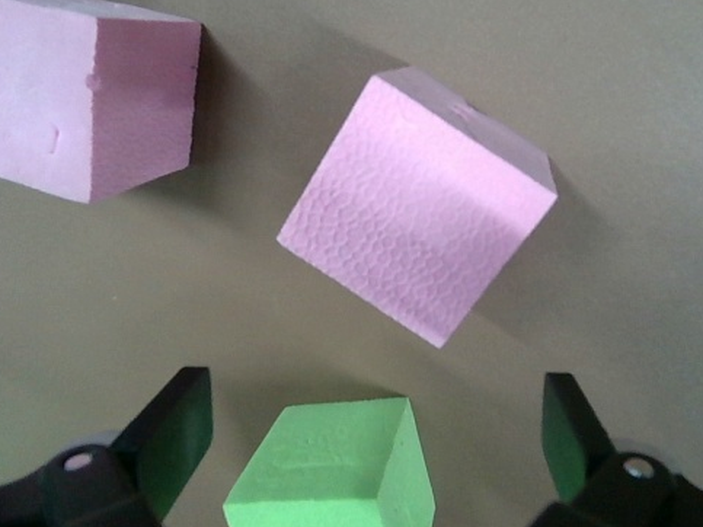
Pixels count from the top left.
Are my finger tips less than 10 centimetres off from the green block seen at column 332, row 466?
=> Yes
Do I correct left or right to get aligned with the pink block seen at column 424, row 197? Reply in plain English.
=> Relative to my fingers, the pink block seen at column 424, row 197 is on my right.
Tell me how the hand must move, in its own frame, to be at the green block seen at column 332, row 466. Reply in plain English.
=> The hand-frame displacement from the fingertips to the green block seen at column 332, row 466 is 2.1 centimetres to the left, 4.9 centimetres down and 4.7 centimetres forward.
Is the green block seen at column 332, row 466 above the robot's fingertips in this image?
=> No.
